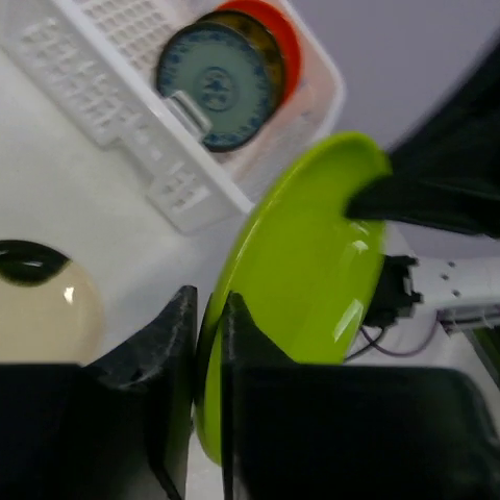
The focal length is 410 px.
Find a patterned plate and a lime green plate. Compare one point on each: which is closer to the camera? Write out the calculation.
Patterned plate: pixel (208, 61), depth ≈ 47.2 cm
Lime green plate: pixel (303, 265), depth ≈ 20.3 cm
Compare the depths: 20.3 < 47.2
Answer: lime green plate
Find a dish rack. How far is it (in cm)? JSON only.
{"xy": [88, 51], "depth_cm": 34.7}
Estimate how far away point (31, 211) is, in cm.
40.2
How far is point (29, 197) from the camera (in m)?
0.41
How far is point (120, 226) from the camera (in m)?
0.46
